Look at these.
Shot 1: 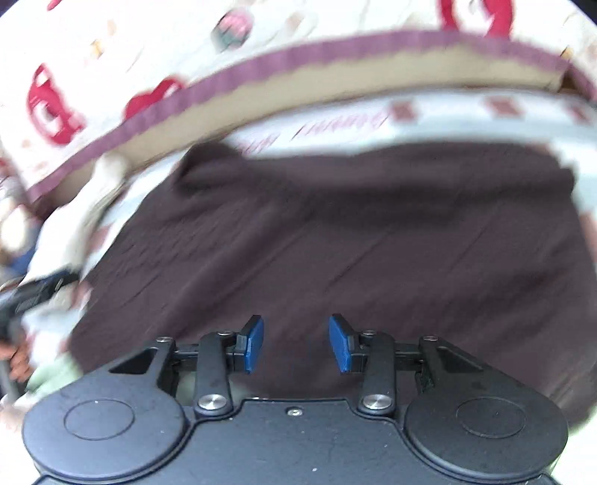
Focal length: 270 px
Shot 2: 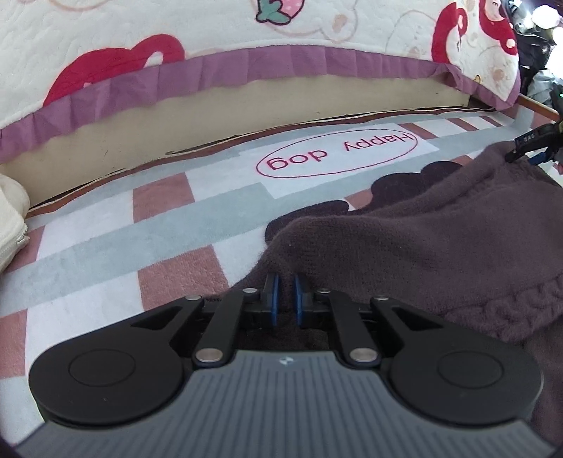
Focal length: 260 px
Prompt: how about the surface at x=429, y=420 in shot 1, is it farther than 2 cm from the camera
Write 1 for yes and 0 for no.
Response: 1

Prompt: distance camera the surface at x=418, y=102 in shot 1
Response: ~37.7 cm

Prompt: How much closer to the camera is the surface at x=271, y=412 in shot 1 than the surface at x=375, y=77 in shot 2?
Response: 31.5 cm

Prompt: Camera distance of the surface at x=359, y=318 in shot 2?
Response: ~8.0 cm

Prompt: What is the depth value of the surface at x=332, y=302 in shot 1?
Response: ~23.8 cm

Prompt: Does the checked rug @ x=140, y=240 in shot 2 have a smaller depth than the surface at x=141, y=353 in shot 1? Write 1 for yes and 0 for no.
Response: 0

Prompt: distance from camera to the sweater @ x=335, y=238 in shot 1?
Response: ~26.4 cm

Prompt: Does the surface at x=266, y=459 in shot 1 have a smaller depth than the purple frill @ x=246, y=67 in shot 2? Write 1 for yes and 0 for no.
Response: 1

